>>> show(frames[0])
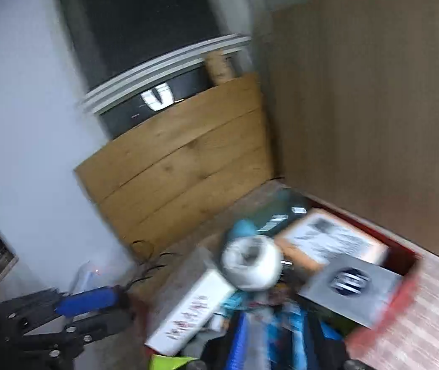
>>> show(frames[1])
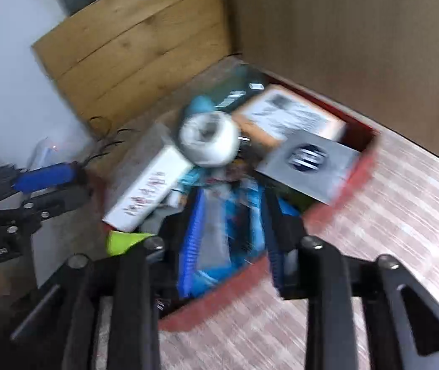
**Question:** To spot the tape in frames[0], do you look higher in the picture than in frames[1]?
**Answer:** no

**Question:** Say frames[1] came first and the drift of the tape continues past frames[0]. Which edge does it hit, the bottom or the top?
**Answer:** the bottom

